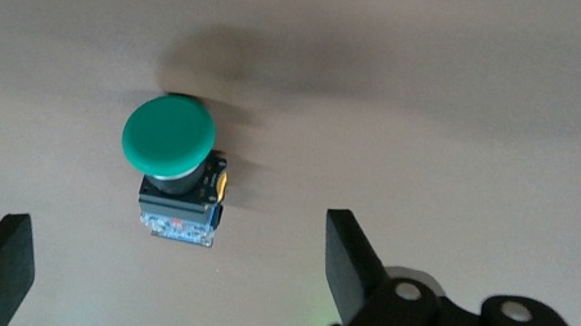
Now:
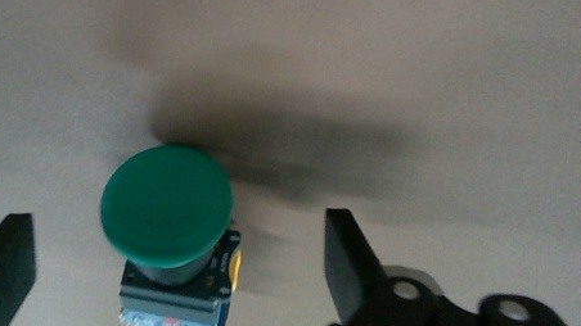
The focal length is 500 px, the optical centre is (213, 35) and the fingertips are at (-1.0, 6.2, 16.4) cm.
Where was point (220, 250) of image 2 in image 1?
[211, 172]
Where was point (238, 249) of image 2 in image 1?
[224, 171]
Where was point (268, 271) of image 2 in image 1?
[251, 190]
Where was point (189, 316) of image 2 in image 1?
[189, 217]
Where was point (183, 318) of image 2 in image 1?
[184, 219]
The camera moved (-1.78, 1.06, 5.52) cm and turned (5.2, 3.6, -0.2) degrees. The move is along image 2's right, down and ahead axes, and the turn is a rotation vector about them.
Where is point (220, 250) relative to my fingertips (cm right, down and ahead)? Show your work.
Same point in image 1: (211, 172)
Lens distortion: small
With the camera's turn undone = (211, 172) rotated by (-5.2, -3.6, 0.2) degrees = (178, 223)
Parallax in x = 178 - 220 = -42 px
Pixels from centre = 178 - 213 = -35 px
Depth = (focal length * move right - pixels from centre * move ahead) / parallax = (500 * (-1.78) - (-35) * 5.52) / (-42) = (-890 - (-193.2)) / (-42) = -696.8 / (-42) = 16.6 cm
Right of the camera = (x - centre x) * depth / focal length = (220 - 213) * 16.6 / 500 = 0.2 cm
Down from the camera = (y - centre y) * depth / focal length = (250 - 35) * 16.6 / 500 = 7.1 cm
From the fingertips = (right, down, depth) - fingertips = (0.2, 7.1, 16.6) - (-1.0, 6.2, 16.4) = (1.2, 0.9, 0.2) cm
If I closed now, would that point be between the fingertips? maybe
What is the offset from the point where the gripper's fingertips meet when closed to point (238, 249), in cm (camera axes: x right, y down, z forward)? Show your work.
Same point in image 1: (224, 171)
Lens distortion: small
With the camera's turn undone = (224, 171) rotated by (-5.2, -3.6, 0.2) degrees = (192, 221)
Parallax in x = 192 - 238 = -46 px
Pixels from centre = 192 - 213 = -21 px
Depth = (focal length * move right - pixels from centre * move ahead) / parallax = (500 * (-1.78) - (-21) * 5.52) / (-46) = (-890 - (-115.92)) / (-46) = -774.08 / (-46) = 16.8 cm
Right of the camera = (x - centre x) * depth / focal length = (238 - 213) * 16.8 / 500 = 0.8 cm
Down from the camera = (y - centre y) * depth / focal length = (249 - 35) * 16.8 / 500 = 7.2 cm
From the fingertips = (right, down, depth) - fingertips = (0.8, 7.2, 16.8) - (-1.0, 6.2, 16.4) = (1.8, 1.0, 0.4) cm
If I closed now, would that point be between the fingertips? maybe
